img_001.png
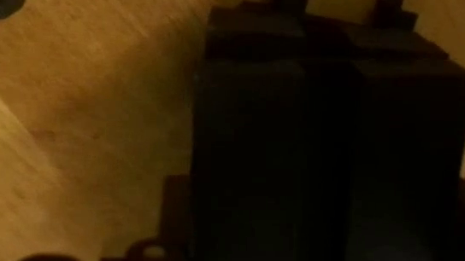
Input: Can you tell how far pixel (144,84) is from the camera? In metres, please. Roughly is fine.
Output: 0.23
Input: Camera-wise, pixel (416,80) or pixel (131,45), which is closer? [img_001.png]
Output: pixel (416,80)
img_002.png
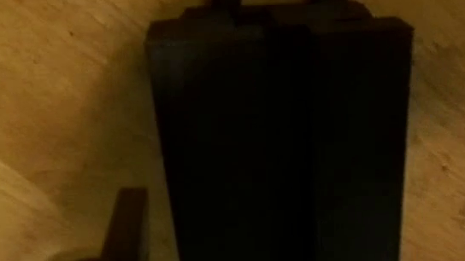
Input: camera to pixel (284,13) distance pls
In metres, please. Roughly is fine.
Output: 0.20
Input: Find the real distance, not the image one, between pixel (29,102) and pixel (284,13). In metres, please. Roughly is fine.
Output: 0.10
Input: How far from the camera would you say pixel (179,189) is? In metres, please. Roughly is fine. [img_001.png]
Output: 0.15
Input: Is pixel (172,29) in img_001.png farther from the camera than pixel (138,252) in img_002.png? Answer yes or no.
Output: yes
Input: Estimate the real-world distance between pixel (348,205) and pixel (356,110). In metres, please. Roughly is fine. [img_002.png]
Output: 0.03
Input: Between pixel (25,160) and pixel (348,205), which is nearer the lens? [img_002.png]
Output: pixel (348,205)
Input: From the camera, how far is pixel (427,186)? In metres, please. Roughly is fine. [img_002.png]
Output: 0.26
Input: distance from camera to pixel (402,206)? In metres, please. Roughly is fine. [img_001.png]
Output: 0.15
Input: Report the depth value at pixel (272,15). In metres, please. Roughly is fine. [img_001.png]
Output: 0.19
